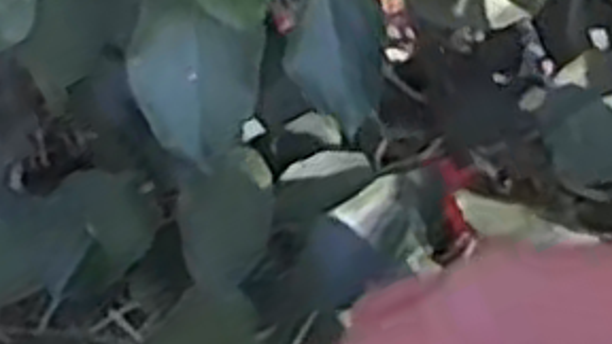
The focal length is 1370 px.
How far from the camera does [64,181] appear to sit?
677 millimetres

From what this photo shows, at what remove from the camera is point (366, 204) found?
28.13 inches

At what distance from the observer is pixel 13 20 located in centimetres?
57.6

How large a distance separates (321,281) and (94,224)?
0.13 m

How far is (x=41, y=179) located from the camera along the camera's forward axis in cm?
67.1

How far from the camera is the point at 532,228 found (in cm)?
87.2

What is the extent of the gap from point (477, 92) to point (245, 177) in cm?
18.3

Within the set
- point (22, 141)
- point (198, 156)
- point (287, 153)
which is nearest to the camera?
point (198, 156)

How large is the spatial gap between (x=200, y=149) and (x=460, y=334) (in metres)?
0.21

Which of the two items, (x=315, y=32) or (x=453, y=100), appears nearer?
(x=315, y=32)

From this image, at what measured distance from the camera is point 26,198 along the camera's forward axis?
2.194 ft

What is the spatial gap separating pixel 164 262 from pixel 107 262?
0.03 m

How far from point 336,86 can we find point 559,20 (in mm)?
254

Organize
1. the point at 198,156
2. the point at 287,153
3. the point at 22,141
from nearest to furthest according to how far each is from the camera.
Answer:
the point at 198,156 < the point at 22,141 < the point at 287,153

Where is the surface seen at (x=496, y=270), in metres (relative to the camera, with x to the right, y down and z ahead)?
(0.054, 0.028, 0.389)

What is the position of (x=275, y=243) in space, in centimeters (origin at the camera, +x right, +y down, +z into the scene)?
(-1.6, 3.8, 72.6)

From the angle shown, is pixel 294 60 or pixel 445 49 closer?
pixel 294 60

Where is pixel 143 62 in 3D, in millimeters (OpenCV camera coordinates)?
(-67, -45, 573)

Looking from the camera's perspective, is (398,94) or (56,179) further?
(398,94)

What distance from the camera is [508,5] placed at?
2.424 feet

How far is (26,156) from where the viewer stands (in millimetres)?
668

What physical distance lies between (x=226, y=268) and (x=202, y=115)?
145 mm

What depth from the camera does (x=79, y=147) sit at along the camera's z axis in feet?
2.23
